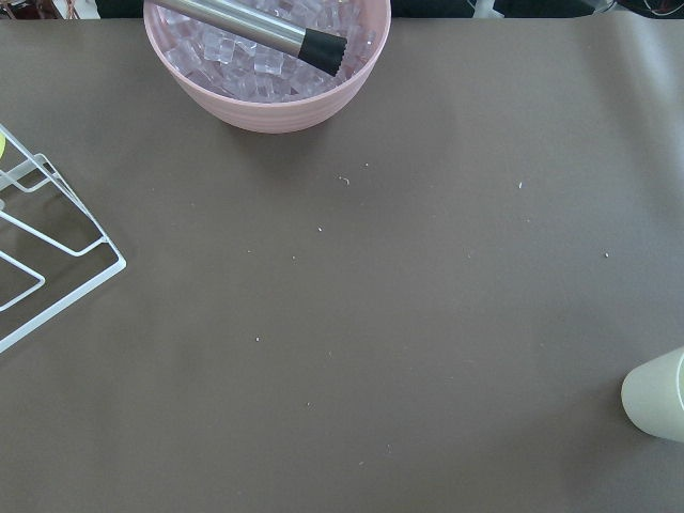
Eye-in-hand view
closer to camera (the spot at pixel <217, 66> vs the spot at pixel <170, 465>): the spot at pixel <170, 465>
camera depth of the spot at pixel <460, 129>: 488 mm
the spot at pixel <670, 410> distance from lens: 349 mm
